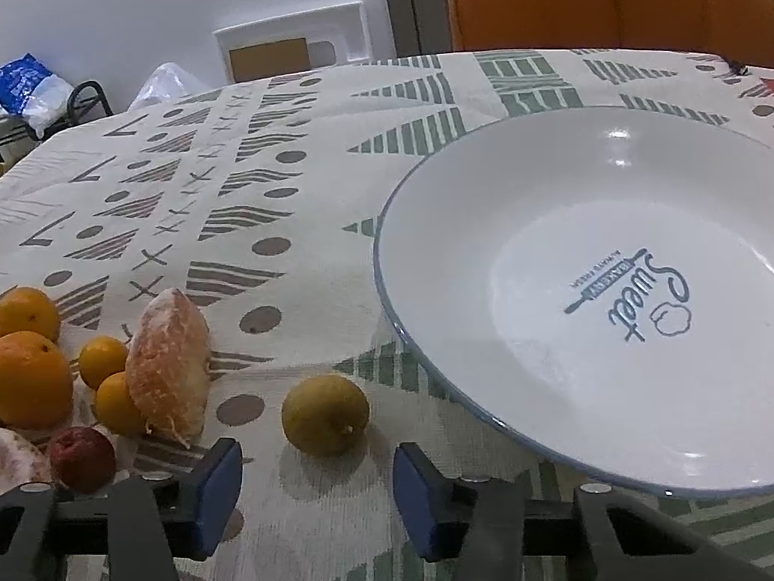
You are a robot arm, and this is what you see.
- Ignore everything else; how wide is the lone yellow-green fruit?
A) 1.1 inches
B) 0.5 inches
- A
